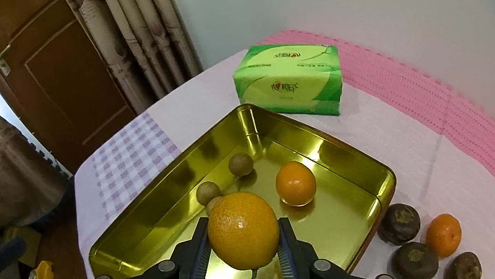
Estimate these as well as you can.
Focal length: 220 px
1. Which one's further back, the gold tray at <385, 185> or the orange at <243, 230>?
The gold tray.
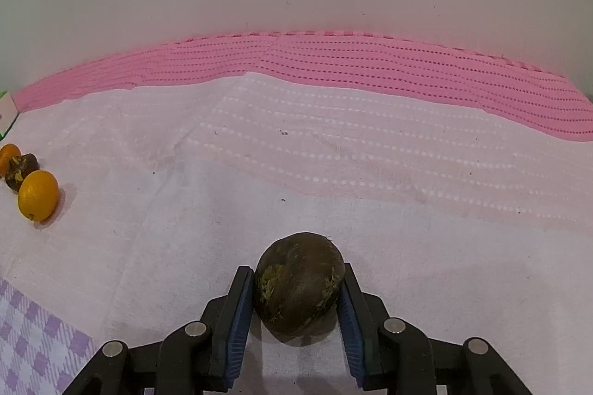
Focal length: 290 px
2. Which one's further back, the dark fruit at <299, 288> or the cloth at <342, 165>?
The cloth.
